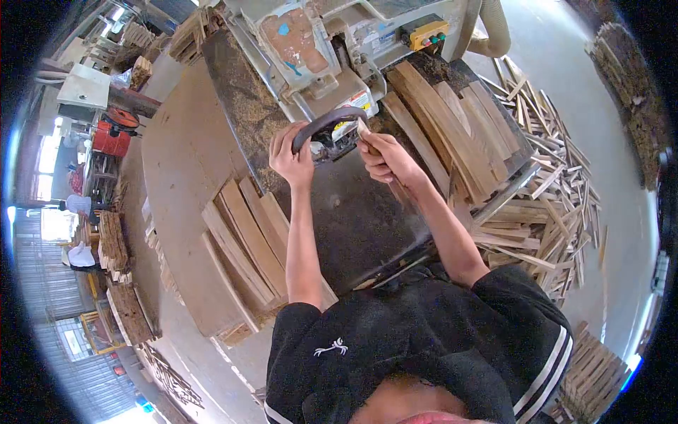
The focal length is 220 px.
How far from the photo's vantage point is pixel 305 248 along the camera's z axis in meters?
0.426

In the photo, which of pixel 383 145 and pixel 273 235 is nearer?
pixel 383 145

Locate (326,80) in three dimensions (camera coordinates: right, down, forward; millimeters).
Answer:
(-41, -292, 458)

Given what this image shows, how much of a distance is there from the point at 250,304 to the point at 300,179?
0.600 m

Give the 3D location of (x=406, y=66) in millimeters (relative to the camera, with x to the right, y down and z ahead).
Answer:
(195, -423, 553)

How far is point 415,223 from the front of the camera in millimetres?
624

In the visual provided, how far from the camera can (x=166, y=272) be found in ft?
4.566

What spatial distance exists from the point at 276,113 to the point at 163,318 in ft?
10.489

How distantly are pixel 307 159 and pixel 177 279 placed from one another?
1032mm

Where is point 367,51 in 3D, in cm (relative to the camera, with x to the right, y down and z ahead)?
(6.8, -43.2, 50.4)

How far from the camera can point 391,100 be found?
2.013 ft

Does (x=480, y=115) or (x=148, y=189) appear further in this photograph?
(x=148, y=189)

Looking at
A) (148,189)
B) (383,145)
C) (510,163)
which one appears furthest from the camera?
(148,189)

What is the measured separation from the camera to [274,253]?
701 mm

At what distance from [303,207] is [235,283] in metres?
0.551

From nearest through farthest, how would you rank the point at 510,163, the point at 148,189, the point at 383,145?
the point at 383,145 → the point at 510,163 → the point at 148,189

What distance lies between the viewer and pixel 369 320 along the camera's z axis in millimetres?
281

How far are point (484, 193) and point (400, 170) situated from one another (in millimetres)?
341

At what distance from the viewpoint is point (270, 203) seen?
0.714m

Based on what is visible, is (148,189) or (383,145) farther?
(148,189)

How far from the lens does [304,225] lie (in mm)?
434

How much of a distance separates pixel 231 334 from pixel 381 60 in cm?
126.4

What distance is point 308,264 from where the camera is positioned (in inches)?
16.54
